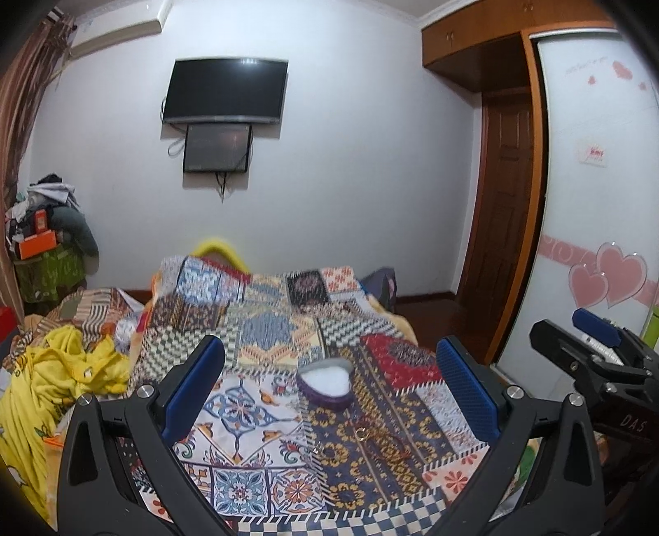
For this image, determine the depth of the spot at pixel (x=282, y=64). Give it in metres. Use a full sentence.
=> From where the picture was taken, the spot at pixel (x=282, y=64) is about 1.142m away.
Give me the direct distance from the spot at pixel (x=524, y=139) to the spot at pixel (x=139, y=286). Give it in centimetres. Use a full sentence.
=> The spot at pixel (x=524, y=139) and the spot at pixel (x=139, y=286) sit about 295.0cm from each other.
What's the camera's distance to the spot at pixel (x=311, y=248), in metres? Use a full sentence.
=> The estimated depth of the spot at pixel (x=311, y=248) from the camera is 1.657m.
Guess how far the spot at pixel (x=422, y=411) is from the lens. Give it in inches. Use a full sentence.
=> The estimated depth of the spot at pixel (x=422, y=411) from the camera is 12.8in.
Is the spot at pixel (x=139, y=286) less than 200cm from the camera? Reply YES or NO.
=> YES
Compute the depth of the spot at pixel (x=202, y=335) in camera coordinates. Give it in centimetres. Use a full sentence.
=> From where the picture was taken, the spot at pixel (x=202, y=335) is about 53.2cm away.
